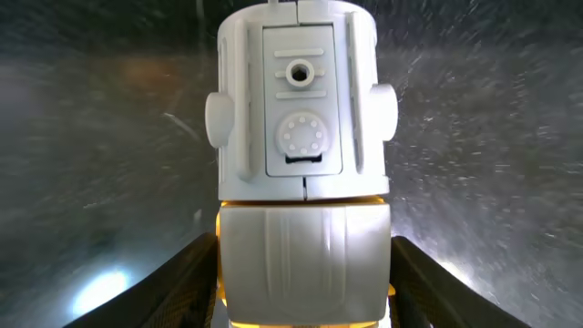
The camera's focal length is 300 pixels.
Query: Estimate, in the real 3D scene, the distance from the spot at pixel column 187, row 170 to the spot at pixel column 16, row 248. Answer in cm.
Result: 10.8 cm or so.
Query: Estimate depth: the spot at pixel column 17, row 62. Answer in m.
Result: 0.177 m, roughly.
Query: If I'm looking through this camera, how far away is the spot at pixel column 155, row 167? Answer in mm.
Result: Somewhere near 172 mm.
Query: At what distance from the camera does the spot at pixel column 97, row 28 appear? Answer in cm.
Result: Estimated at 17.8 cm.
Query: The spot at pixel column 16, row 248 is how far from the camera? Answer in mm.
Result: It's 170 mm away.
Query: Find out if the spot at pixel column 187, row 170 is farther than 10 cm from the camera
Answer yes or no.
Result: yes
